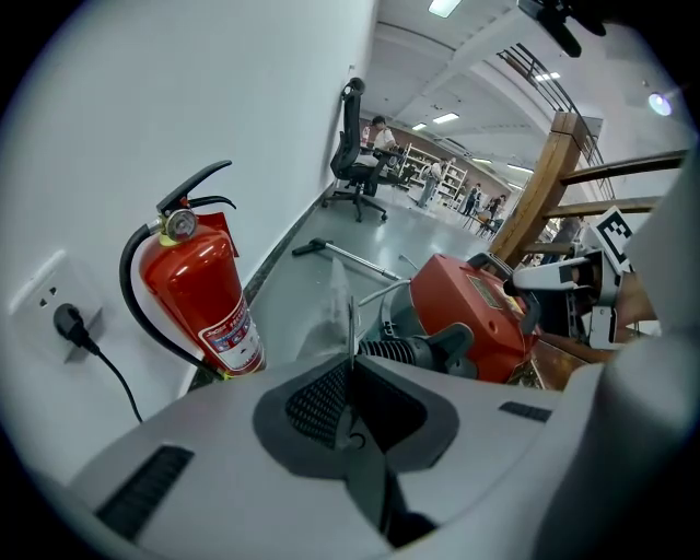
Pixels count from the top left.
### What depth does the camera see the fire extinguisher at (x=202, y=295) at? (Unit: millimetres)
It's about 173mm away.

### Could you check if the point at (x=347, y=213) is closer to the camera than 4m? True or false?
True

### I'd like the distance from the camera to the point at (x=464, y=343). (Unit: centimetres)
12.2cm or so.

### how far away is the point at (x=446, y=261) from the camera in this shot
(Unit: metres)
It's roughly 0.211m from the lens.

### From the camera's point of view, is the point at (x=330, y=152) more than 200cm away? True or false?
False

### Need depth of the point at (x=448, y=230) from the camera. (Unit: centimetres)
Somewhere near 236.8cm.

